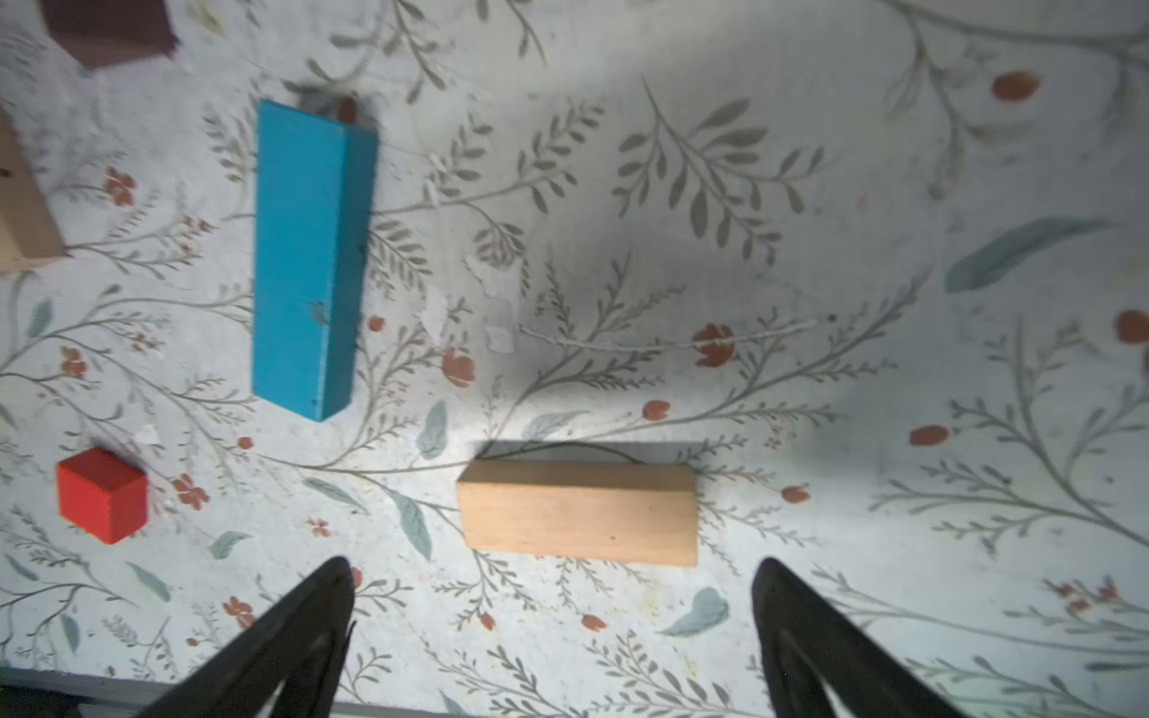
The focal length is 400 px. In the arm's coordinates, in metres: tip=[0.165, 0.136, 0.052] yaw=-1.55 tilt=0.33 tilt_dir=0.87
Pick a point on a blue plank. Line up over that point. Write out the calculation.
Blue plank: at (317, 155)
Going straight down, the gripper lands at: (574, 501)
Error right in the image ≈ -0.074 m
Error up in the image ≈ 0.095 m
Image right, in the arm's axes = (cos(yaw), sin(yaw)) = (cos(-1.55), sin(-1.55)) = (0.021, -1.000)
Image up, in the arm's axes = (-sin(yaw), cos(yaw)) = (1.000, 0.021)
Move = error right × image right + error up × image up = -0.074 × (0.021, -1.000) + 0.095 × (1.000, 0.021) = (0.093, 0.076) m
Goal = tip + move = (0.165, 0.136) + (0.093, 0.076) = (0.258, 0.212) m
Length of the move = √(0.093² + 0.076²) = 0.120 m
Lined up already (within 0.02 m)? 0.120 ≥ 0.02, so no
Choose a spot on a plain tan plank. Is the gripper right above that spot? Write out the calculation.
Plain tan plank: at (616, 512)
Going straight down, the gripper lands at: (574, 501)
Error right in the image ≈ 0.013 m
Error up in the image ≈ -0.001 m
Image right, in the arm's axes = (cos(yaw), sin(yaw)) = (cos(-1.55), sin(-1.55)) = (0.021, -1.000)
Image up, in the arm's axes = (-sin(yaw), cos(yaw)) = (1.000, 0.021)
Move = error right × image right + error up × image up = 0.013 × (0.021, -1.000) + (-0.001) × (1.000, 0.021) = (-0.001, -0.013) m
Goal = tip + move = (0.165, 0.136) + (-0.001, -0.013) = (0.164, 0.123) m
Length of the move = √((-0.001)² + (-0.013)²) = 0.013 m
Lined up (within 0.02 m)? 0.013 < 0.02, so yes
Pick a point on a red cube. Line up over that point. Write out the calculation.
Red cube: at (102, 487)
Going straight down, the gripper lands at: (574, 501)
Error right in the image ≈ -0.212 m
Error up in the image ≈ -0.026 m, ignoring height (the point only appears above the landing spot because of the viewpoint)
Image right, in the arm's axes = (cos(yaw), sin(yaw)) = (cos(-1.55), sin(-1.55)) = (0.021, -1.000)
Image up, in the arm's axes = (-sin(yaw), cos(yaw)) = (1.000, 0.021)
Move = error right × image right + error up × image up = -0.212 × (0.021, -1.000) + (-0.026) × (1.000, 0.021) = (-0.030, 0.211) m
Goal = tip + move = (0.165, 0.136) + (-0.030, 0.211) = (0.135, 0.347) m
Length of the move = √((-0.030)² + 0.211²) = 0.213 m
Lined up already (within 0.02 m)? 0.213 ≥ 0.02, so no
